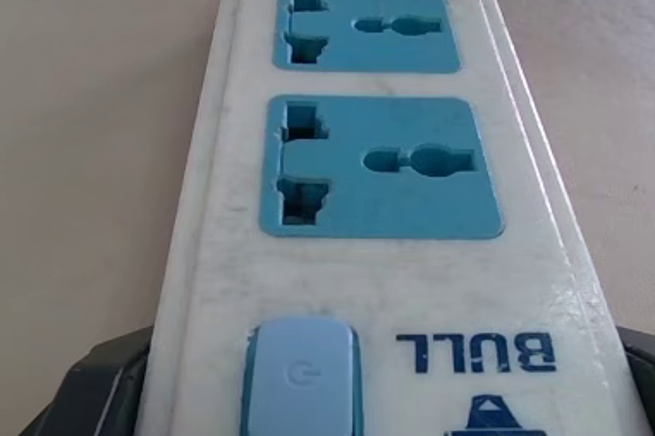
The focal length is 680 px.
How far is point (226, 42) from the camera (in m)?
0.13
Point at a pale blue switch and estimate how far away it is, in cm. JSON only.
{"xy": [299, 397], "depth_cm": 7.2}
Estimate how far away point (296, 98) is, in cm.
11.4
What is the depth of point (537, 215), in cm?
9.5
